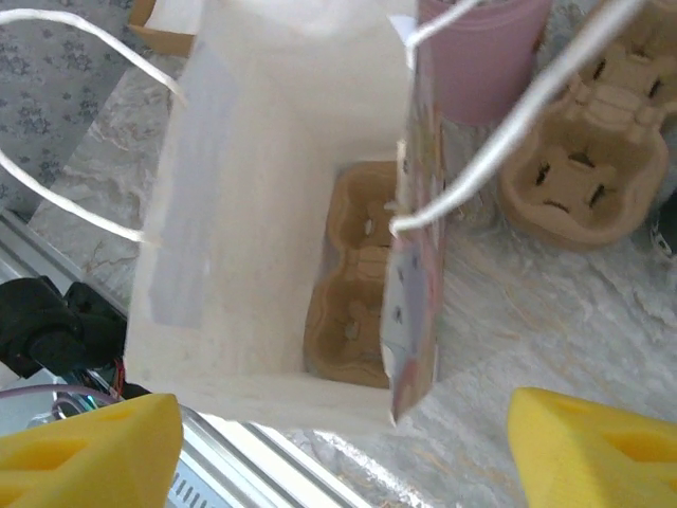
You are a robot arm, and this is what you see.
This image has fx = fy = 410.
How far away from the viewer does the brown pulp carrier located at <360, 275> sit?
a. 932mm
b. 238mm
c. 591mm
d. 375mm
d
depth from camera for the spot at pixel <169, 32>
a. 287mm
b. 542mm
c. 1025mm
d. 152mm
b
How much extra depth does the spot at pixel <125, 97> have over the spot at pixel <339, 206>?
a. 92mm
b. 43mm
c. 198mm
c
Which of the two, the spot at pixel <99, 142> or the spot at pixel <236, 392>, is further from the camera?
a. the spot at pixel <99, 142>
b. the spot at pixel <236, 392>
a
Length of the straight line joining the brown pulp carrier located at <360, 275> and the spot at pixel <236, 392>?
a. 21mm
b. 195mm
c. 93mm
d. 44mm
b
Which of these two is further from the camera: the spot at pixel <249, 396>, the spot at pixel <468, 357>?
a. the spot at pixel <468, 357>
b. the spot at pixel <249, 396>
a
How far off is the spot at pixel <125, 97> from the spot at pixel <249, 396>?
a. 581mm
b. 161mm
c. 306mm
a
